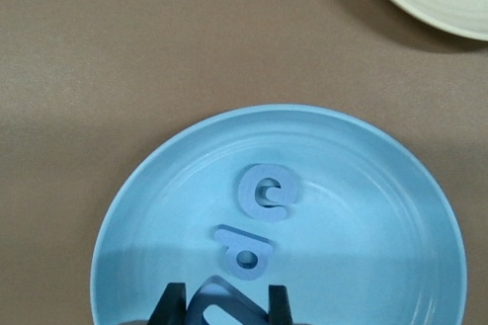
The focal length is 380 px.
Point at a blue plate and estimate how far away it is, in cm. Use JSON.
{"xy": [368, 259], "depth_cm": 22.3}
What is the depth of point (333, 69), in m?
0.213
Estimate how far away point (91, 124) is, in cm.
21.3
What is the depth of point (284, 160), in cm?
21.2
